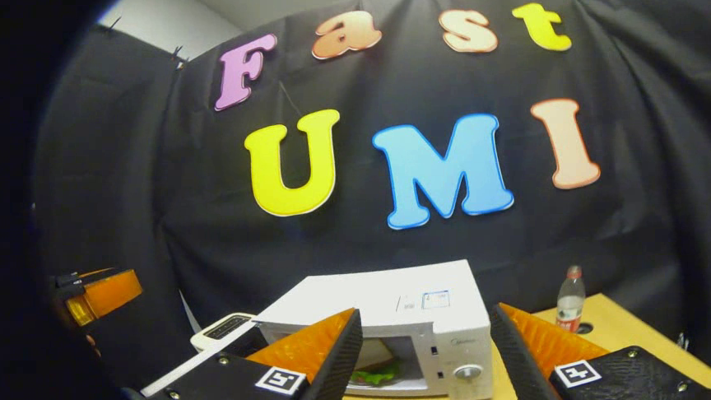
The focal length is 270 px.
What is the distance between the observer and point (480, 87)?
0.621m

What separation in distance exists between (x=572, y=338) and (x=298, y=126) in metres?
0.771

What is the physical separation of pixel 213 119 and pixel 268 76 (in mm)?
259

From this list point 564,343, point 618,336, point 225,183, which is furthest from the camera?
point 225,183

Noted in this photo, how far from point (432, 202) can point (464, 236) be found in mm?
135

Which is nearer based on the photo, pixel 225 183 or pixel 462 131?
pixel 462 131

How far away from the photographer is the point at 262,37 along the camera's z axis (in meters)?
0.778

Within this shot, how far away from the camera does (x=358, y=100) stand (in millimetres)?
696

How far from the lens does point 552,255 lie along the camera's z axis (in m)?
0.562

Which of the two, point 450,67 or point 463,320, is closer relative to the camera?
point 463,320

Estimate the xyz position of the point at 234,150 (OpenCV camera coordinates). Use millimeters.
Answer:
(-399, -176, 776)

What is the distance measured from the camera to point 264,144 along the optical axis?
745mm

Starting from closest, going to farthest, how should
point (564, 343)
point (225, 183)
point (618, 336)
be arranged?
point (564, 343) → point (618, 336) → point (225, 183)

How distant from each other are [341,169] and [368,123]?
16.0cm

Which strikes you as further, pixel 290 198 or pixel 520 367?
pixel 290 198

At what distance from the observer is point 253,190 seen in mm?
752

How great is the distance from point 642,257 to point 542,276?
380 millimetres

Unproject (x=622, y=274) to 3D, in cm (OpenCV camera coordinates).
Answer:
(79.5, 27.4, 45.8)

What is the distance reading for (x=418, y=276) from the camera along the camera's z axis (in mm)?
521

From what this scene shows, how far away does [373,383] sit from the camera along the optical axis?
40.5 cm

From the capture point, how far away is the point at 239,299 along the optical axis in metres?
0.782

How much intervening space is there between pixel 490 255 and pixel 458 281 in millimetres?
241

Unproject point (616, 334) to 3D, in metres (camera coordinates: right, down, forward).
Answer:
(0.546, 0.357, 0.282)
